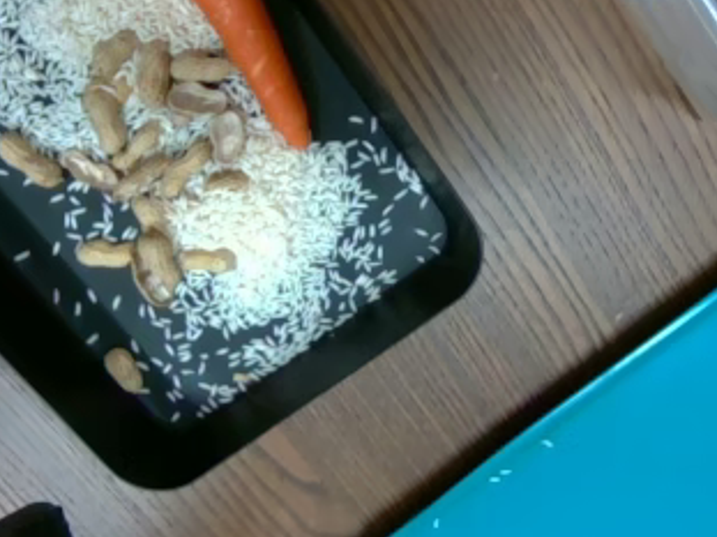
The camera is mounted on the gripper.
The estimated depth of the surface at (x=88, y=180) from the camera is 33.3 cm.
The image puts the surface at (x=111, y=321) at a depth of 35.2 cm.
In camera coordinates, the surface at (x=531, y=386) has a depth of 36.3 cm.
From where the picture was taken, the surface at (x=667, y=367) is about 35.7 cm away.
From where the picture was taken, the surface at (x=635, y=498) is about 37.7 cm away.
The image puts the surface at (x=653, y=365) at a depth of 35.7 cm.
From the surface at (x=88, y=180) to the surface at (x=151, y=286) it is 5.2 cm.
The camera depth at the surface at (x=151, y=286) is 34.4 cm.
